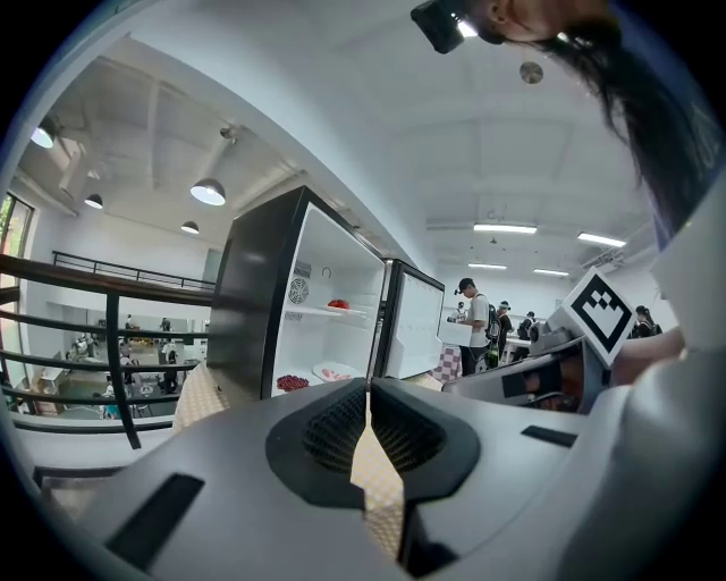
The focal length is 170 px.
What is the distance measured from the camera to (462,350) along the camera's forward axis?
1.750 m

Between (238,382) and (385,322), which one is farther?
(385,322)

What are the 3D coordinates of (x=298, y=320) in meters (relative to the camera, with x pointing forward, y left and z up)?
(0.557, 0.225, -0.101)

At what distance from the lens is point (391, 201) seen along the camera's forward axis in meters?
2.418

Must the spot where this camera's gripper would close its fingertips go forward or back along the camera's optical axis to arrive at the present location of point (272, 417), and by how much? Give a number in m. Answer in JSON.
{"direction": "back", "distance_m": 0.052}

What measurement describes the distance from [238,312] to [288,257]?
0.552 feet

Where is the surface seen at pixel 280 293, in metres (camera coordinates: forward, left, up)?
(0.260, 0.136, -0.004)

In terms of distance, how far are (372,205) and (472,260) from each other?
16.063 ft

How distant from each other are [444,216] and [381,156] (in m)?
2.510

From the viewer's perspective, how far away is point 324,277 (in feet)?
2.116

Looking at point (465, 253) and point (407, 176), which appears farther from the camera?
point (465, 253)

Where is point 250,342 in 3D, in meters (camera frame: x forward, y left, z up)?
(0.265, 0.204, -0.091)

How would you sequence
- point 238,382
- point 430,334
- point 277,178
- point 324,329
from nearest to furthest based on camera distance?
point 238,382 < point 324,329 < point 430,334 < point 277,178

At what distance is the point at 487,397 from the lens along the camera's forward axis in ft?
0.375

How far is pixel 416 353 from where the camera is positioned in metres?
0.672

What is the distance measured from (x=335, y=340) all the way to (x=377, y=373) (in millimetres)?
201

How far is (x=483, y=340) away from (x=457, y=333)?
1.347 feet

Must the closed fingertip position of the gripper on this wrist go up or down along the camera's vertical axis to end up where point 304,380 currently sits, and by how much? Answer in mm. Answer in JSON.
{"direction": "down", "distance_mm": 195}

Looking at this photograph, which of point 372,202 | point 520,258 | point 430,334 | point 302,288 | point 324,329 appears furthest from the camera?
point 520,258

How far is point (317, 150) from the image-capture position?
1.177 metres

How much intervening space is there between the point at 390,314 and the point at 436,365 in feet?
1.304

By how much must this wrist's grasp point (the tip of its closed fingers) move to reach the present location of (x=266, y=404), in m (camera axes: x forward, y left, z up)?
(-0.043, 0.056, -0.002)

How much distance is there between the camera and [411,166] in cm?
265.4

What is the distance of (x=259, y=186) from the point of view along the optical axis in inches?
133.63

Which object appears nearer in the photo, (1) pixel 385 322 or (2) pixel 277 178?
(1) pixel 385 322

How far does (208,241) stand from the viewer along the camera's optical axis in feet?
12.228

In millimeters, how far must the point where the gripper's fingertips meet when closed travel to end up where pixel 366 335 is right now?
493
